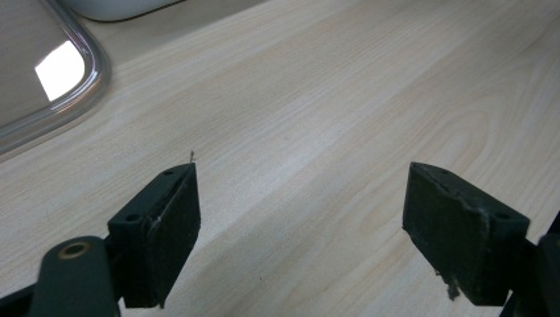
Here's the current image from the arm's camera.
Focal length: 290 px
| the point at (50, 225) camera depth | 12.3 centimetres |
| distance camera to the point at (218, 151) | 15.0 centimetres |
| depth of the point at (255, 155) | 15.2 centimetres |
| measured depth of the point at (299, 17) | 21.2 centimetres |
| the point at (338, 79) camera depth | 18.6 centimetres |
